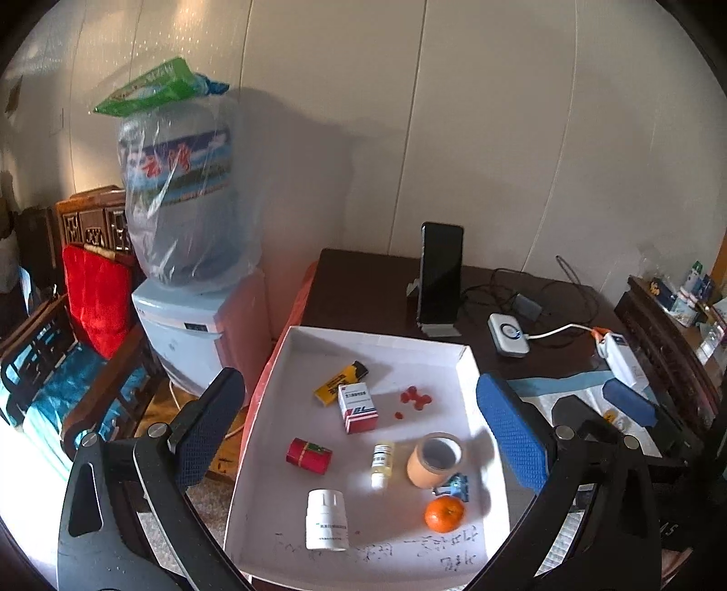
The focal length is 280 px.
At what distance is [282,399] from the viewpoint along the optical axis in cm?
31.1

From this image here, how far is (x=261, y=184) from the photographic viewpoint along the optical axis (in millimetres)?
597

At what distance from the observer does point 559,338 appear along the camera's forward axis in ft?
1.510

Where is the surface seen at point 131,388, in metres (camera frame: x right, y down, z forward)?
(-0.654, 0.259, 0.575)

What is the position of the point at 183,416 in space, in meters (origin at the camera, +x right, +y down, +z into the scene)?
(-0.056, 0.037, 0.070)

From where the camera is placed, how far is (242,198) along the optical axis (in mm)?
521

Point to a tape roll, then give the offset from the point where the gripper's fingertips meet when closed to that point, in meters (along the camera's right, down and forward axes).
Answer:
(434, 459), offset (0.072, 0.121, 0.101)

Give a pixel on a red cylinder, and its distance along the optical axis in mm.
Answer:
[309, 456], 235 mm

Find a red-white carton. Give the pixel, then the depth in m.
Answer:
[358,407], 0.283 m

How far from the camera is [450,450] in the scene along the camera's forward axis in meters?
0.236

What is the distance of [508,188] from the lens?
570 millimetres

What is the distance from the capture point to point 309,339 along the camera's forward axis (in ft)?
1.211

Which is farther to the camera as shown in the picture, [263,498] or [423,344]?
[423,344]

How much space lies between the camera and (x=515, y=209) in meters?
0.599

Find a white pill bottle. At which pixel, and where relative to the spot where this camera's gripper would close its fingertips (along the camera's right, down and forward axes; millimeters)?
(326, 521), offset (-28, 151, 47)

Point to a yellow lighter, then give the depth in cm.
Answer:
[341, 378], 33.6 cm

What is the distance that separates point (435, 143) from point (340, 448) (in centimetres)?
59.1

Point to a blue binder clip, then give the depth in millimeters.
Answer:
[455, 485], 233 millimeters

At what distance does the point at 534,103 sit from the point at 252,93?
0.643 m

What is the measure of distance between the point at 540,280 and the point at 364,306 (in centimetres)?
52.6

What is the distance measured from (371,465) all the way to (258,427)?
0.408ft

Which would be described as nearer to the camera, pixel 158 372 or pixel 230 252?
pixel 230 252

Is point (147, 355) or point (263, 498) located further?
point (147, 355)
